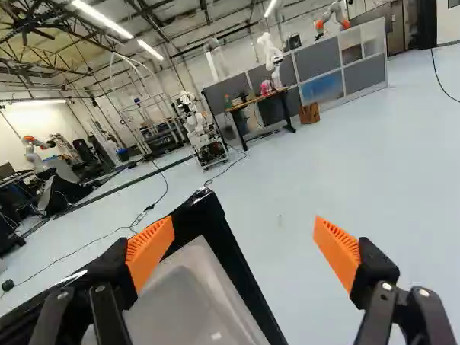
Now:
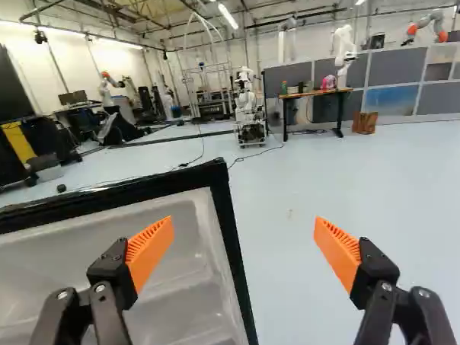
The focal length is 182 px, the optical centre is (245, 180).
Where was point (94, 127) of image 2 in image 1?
[31, 200]
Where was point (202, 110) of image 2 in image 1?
[151, 145]
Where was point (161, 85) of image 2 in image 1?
[98, 133]
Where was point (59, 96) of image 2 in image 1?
out of view
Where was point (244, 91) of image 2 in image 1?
[191, 113]
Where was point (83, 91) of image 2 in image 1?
[8, 164]
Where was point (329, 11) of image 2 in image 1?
[244, 27]
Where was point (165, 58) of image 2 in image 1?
[95, 104]
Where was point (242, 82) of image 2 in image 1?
[186, 106]
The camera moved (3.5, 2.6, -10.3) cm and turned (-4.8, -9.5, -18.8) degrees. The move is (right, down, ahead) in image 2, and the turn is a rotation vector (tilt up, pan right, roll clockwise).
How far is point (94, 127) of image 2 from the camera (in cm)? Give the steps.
In image 1: (31, 200)
Lens distortion: too large to triangulate
Estimated depth ≈ 491.8 cm
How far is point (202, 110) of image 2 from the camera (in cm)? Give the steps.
In image 1: (151, 145)
Lens distortion: small
Without the rotation = (151, 145) rotated by (4.8, 9.5, 18.8) degrees = (202, 109)
Disparity in y = 109 - 110 = -1 px, too small to triangulate
Estimated depth ≈ 618.4 cm
